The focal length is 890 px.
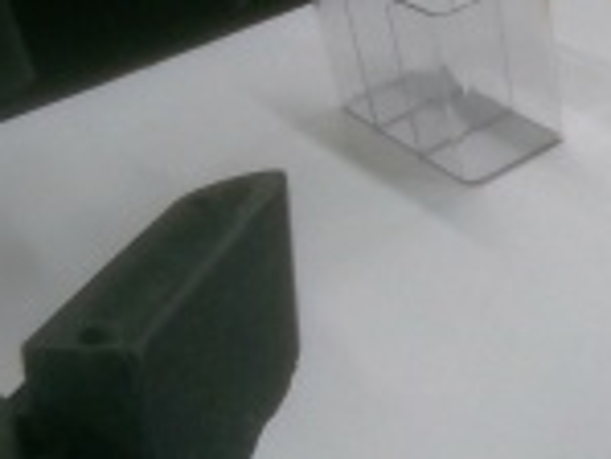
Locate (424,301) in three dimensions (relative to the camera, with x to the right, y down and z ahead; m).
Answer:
(0.047, 0.028, 0.351)

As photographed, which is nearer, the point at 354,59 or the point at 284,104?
the point at 354,59

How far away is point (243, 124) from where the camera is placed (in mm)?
503

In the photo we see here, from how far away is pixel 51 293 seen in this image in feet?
1.367

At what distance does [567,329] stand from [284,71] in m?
0.285

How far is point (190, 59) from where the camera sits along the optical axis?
593 mm

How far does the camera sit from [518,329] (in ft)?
1.065

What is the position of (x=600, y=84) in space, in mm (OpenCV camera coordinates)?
(155, -77, 451)

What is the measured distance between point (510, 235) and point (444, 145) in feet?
0.194

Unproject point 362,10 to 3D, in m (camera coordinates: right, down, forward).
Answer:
(0.027, -0.101, 0.409)

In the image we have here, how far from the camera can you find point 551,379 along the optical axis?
0.989 ft

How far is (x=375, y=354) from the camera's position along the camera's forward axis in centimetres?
33.5

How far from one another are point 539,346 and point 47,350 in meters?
0.267

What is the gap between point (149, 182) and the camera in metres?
0.474

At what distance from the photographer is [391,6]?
0.385 metres

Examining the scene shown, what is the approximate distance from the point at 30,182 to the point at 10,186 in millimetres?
11

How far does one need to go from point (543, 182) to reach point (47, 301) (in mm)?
217

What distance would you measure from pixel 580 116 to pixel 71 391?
395 mm

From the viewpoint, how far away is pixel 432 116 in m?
0.402
